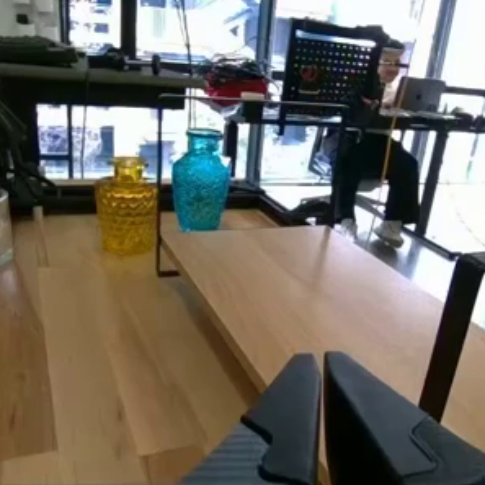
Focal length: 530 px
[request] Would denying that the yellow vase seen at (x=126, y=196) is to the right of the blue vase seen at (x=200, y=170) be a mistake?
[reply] no
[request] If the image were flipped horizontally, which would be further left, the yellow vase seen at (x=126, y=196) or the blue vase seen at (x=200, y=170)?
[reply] the blue vase
